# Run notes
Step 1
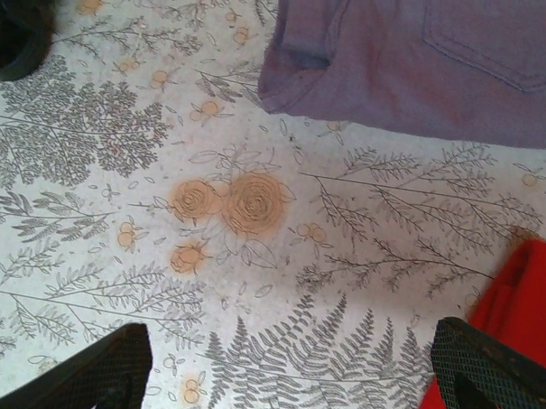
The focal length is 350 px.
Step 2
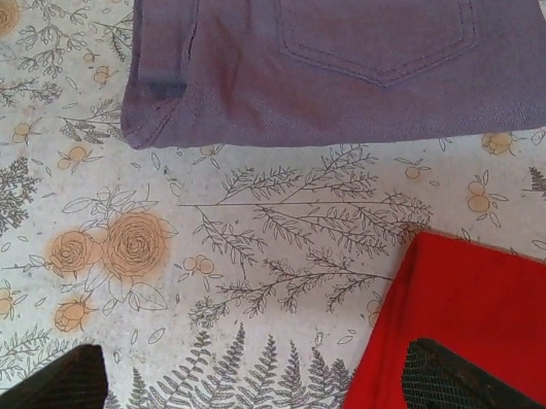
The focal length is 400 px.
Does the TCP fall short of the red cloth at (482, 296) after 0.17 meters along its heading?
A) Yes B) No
B) No

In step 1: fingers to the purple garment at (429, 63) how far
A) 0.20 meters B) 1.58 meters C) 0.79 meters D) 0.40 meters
A) 0.20 meters

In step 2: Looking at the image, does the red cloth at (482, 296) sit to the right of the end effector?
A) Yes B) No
A) Yes

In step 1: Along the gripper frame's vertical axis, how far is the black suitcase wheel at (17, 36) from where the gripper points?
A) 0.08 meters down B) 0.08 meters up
B) 0.08 meters up

